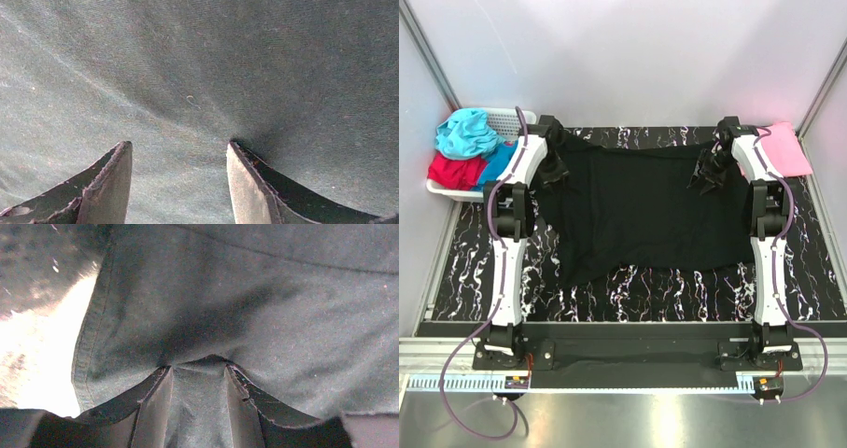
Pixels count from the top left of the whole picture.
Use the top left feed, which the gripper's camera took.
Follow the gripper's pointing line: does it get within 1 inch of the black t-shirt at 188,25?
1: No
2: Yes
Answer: 1: No
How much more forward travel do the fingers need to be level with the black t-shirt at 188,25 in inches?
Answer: 0.5 inches.
